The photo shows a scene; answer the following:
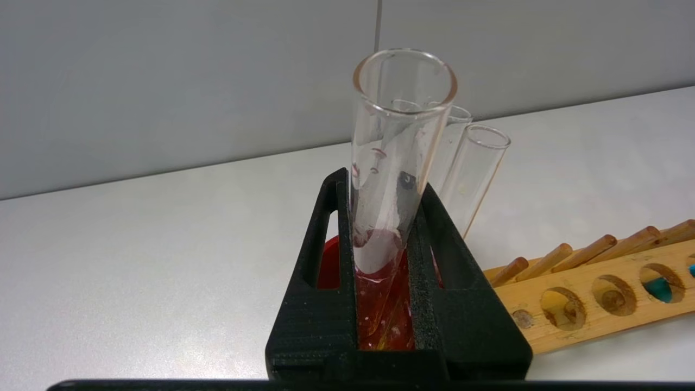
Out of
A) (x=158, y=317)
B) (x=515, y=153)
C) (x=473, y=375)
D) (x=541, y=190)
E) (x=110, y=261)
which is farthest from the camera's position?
(x=515, y=153)

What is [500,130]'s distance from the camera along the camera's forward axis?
35.9 cm

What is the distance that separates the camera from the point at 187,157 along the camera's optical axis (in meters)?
0.32

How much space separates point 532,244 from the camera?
0.29m

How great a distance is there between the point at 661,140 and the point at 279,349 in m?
0.45

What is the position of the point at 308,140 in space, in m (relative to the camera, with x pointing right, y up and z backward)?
(-0.035, 0.051, -0.338)

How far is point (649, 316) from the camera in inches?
6.97

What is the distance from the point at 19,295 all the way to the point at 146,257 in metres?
0.10

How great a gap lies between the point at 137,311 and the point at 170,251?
5.1 cm

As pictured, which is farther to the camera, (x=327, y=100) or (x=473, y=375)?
(x=327, y=100)

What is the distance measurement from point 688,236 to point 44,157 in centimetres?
47.8

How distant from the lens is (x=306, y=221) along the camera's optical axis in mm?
304

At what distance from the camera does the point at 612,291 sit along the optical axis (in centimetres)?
19.2

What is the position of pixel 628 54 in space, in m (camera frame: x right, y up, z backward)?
(0.272, 0.133, -0.332)

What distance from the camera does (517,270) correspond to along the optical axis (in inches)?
8.11

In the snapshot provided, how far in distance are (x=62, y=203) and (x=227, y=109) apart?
180mm

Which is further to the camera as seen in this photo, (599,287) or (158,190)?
(158,190)

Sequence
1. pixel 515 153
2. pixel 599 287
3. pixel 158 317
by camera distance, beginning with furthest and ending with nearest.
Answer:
pixel 515 153, pixel 158 317, pixel 599 287

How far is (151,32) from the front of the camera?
22.2 cm

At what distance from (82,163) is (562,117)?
1.535 feet

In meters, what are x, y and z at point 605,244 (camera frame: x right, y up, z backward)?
(0.160, -0.031, -0.212)

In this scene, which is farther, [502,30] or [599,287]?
[502,30]

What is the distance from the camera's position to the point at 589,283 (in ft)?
0.61
